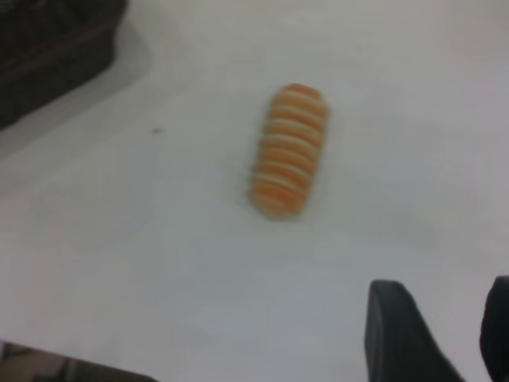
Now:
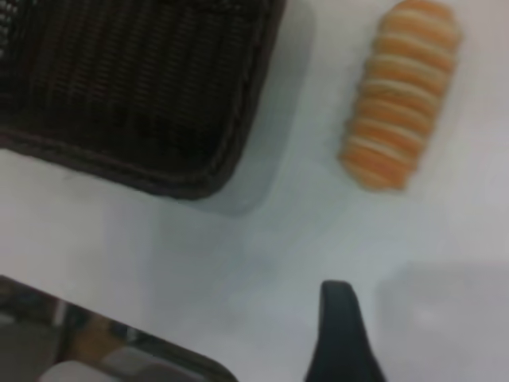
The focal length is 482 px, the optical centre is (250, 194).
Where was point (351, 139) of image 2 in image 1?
[257, 176]
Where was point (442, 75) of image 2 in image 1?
[318, 133]
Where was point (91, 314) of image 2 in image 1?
[21, 349]
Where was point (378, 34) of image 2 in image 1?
[272, 107]
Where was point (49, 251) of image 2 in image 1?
out of view
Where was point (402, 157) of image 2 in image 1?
[295, 187]
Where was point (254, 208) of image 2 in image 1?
[179, 241]
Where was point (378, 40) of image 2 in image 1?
[272, 111]
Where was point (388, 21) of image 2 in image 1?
[278, 97]
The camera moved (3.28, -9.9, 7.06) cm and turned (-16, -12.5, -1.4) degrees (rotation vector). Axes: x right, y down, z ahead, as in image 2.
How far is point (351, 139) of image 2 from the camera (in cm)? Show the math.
In image 1: (257, 176)
Lens distortion: small
Corrected for the turn = (257, 176) rotated by (16, 12.5, 1.4) degrees = (370, 35)
Disparity in y = 35 − 139 = -104 px
Pixels from centre = 35 − 194 = -159 px
Depth = (focal length × move down − pixels from centre × move ahead) ÷ disparity = (482 × (-9.9) − (-159) × 7.06) ÷ (-104) = (-4771.8 − (-1122.54)) ÷ (-104) = -3649.26 ÷ (-104) = 35.1 cm
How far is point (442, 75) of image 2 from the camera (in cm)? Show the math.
In image 1: (318, 133)
Lens distortion: small
Corrected for the turn = (318, 133) rotated by (16, 12.5, 1.4) degrees = (445, -18)
Disparity in y = -18 − 75 = -93 px
Pixels from centre = -18 − 194 = -212 px
Depth = (focal length × move down − pixels from centre × move ahead) ÷ disparity = (482 × (-9.9) − (-212) × 7.06) ÷ (-93) = (-4771.8 − (-1496.72)) ÷ (-93) = -3275.08 ÷ (-93) = 35.2 cm
